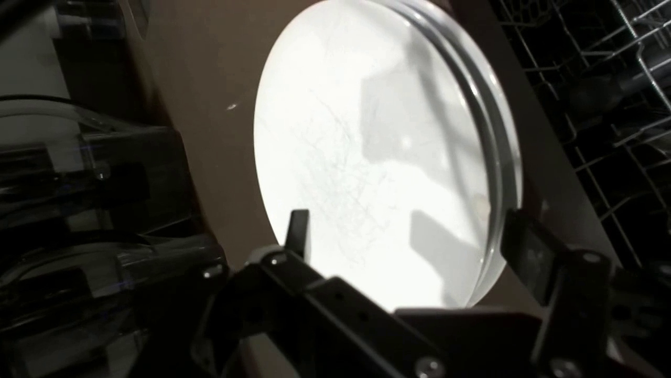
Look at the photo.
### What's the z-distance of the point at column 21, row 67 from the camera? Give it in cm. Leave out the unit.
65.9

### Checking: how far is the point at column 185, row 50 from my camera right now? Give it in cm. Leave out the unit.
47.8

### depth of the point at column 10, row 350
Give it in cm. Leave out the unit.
39.1

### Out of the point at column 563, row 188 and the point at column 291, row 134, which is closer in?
point at column 563, row 188

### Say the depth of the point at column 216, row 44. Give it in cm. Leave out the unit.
40.5

